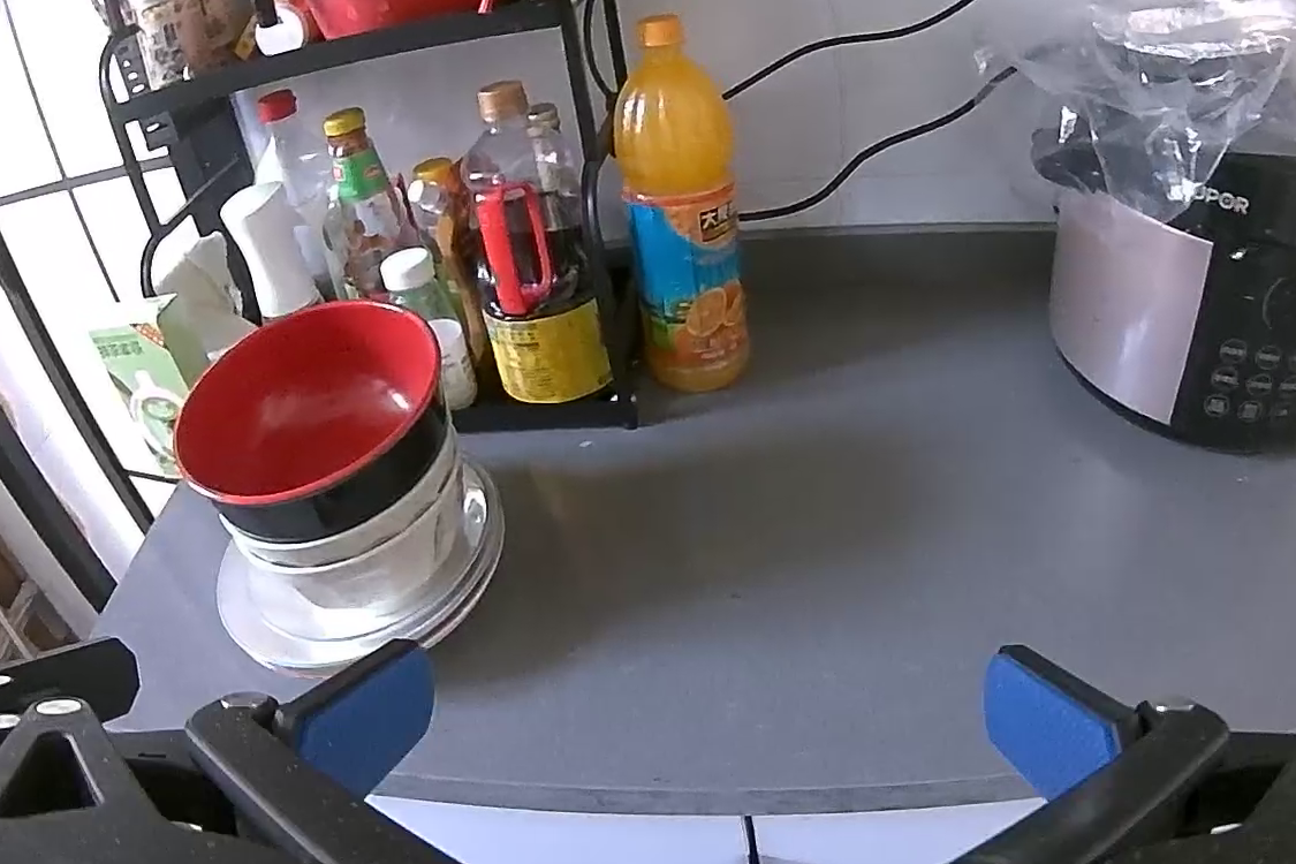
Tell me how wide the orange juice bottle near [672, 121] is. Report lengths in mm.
Maybe 74 mm.

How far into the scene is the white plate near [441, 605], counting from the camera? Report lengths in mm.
The depth is 476 mm.

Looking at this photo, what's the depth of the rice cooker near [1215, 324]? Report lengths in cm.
The rice cooker near [1215, 324] sits about 47.7 cm away.

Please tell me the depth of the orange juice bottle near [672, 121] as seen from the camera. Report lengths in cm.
That's 54.4 cm.

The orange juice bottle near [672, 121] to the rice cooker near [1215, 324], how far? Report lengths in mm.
It comes to 382 mm.

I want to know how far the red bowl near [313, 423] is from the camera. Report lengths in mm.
491 mm from the camera.

